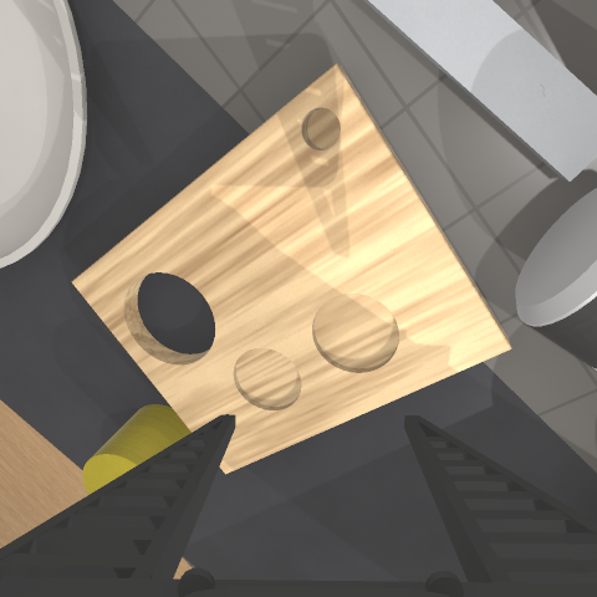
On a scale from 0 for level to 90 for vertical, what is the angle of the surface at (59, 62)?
18 degrees
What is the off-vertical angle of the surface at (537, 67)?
90 degrees
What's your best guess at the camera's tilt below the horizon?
64 degrees
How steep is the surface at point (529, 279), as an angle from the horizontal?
90 degrees
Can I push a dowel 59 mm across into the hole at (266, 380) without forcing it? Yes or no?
no
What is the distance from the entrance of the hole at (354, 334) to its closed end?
4 mm
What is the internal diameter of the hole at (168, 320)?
45 mm
